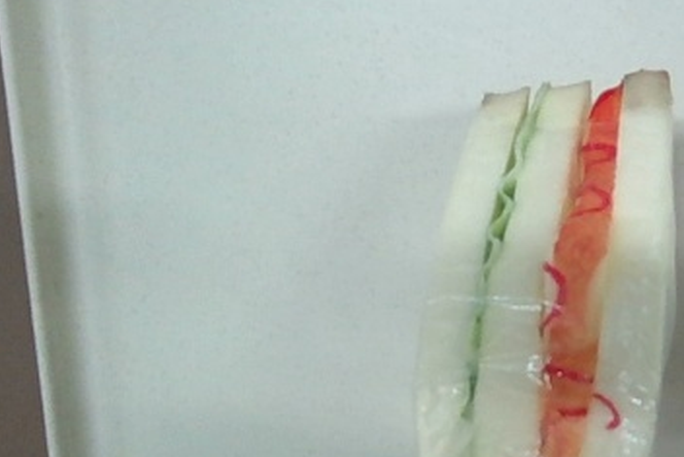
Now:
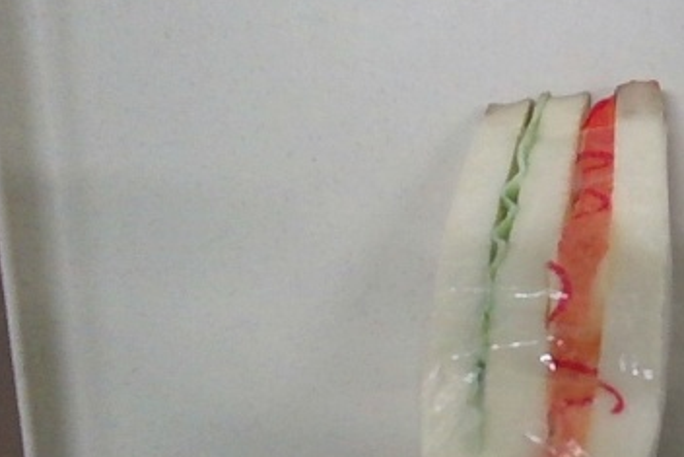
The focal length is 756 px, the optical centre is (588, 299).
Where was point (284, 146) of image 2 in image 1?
[286, 85]
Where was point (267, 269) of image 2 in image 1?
[269, 199]
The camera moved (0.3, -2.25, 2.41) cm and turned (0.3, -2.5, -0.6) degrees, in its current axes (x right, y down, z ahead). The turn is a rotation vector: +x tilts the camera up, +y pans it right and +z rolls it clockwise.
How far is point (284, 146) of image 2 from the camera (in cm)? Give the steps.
Same point in image 1: (286, 85)
Lens distortion: small
With the camera's turn undone = (286, 85) rotated by (-0.3, 2.5, 0.6) degrees = (326, 90)
Disparity in y = 90 - 146 = -56 px
Pixels from centre = 90 - 299 = -209 px
Depth = (focal length * move down - pixels from centre * move ahead) / disparity = (756 * (-2.25) - (-209) * 2.41) / (-56) = (-1701 - (-503.69)) / (-56) = -1197.31 / (-56) = 21.4 cm
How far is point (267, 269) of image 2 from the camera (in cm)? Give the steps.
Same point in image 1: (269, 199)
Lens distortion: small
With the camera's turn undone = (269, 199) rotated by (-0.3, 2.5, 0.6) degrees = (308, 202)
Disparity in y = 202 - 269 = -67 px
Pixels from centre = 202 - 299 = -97 px
Depth = (focal length * move down - pixels from centre * move ahead) / disparity = (756 * (-2.25) - (-97) * 2.41) / (-67) = (-1701 - (-233.77)) / (-67) = -1467.23 / (-67) = 21.9 cm
